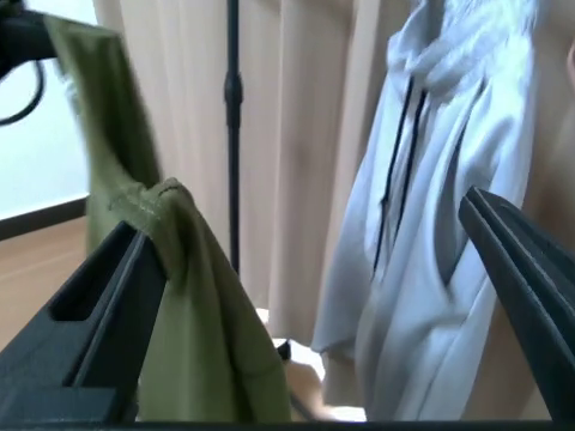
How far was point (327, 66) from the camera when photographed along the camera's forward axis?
708mm

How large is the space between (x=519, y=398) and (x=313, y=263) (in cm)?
48.6

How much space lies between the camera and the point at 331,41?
683 mm

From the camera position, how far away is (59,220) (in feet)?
6.144

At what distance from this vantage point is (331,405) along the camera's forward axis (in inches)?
38.40

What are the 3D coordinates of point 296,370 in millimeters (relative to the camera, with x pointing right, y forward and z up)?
(27, 1114, -446)

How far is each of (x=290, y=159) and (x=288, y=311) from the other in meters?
0.453

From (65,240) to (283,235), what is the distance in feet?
4.251

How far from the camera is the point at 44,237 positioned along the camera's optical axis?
5.872 feet

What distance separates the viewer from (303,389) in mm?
1061

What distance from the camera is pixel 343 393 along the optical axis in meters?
0.941

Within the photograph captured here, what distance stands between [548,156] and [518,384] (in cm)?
39.0

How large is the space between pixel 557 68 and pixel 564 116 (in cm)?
5.5

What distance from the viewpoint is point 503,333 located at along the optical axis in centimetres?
61.4

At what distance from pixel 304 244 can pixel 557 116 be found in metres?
0.589

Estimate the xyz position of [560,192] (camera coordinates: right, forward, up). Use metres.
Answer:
(0.342, 0.475, 0.029)

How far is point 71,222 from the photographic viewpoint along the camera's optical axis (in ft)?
6.206

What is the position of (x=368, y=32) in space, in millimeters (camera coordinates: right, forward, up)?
(124, 586, 279)
